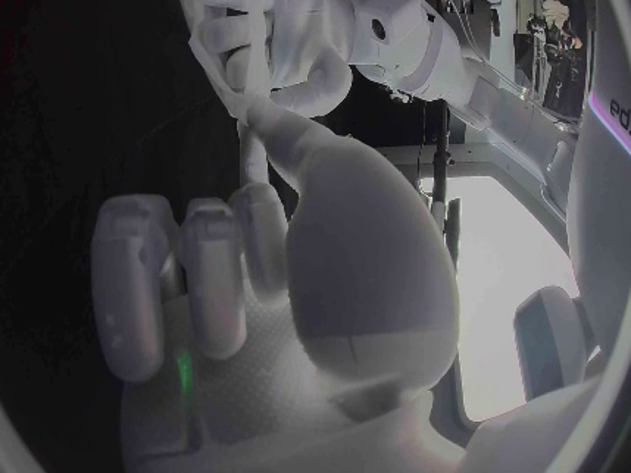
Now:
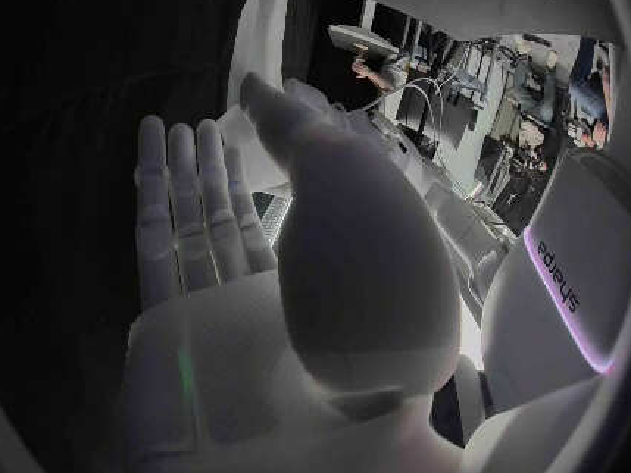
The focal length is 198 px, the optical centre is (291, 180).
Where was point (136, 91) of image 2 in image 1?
[150, 148]
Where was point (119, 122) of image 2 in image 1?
[143, 181]
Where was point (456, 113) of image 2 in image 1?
[477, 22]
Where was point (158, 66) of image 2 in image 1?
[164, 116]
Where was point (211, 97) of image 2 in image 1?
[227, 121]
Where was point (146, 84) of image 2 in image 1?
[158, 137]
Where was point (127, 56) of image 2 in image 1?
[132, 121]
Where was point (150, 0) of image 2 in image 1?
[137, 63]
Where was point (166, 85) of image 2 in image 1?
[179, 130]
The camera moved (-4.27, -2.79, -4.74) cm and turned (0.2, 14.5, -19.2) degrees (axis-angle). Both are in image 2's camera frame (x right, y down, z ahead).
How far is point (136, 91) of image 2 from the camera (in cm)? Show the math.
In image 1: (150, 148)
Lens distortion: too large to triangulate
Estimated depth ≈ 42.3 cm
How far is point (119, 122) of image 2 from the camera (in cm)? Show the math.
In image 1: (143, 181)
Lens distortion: too large to triangulate
Estimated depth ≈ 39.7 cm
